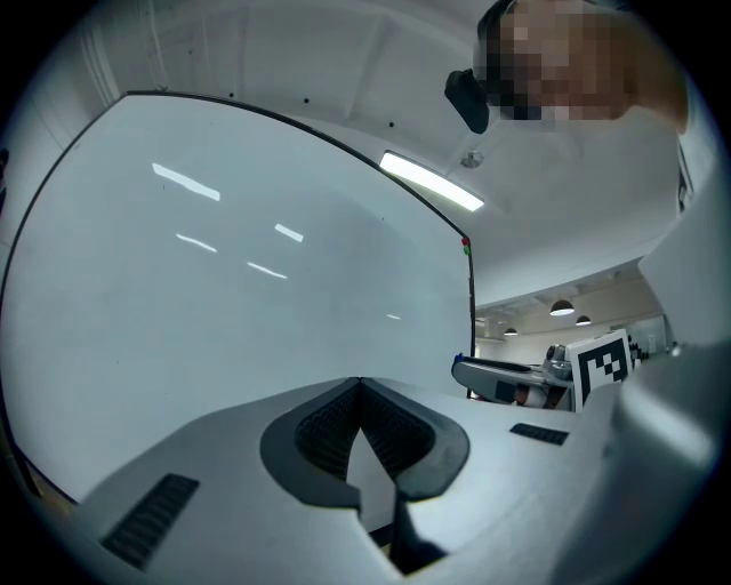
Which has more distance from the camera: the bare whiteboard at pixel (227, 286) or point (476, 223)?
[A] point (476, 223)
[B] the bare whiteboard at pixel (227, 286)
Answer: [A]
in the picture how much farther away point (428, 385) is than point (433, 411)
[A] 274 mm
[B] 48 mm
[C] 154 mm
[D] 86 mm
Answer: [A]
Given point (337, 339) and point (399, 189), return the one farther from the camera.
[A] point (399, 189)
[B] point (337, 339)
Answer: [A]
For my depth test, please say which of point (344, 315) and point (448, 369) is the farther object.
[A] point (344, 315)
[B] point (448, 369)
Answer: [B]
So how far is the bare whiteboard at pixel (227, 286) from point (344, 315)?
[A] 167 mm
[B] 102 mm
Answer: [A]
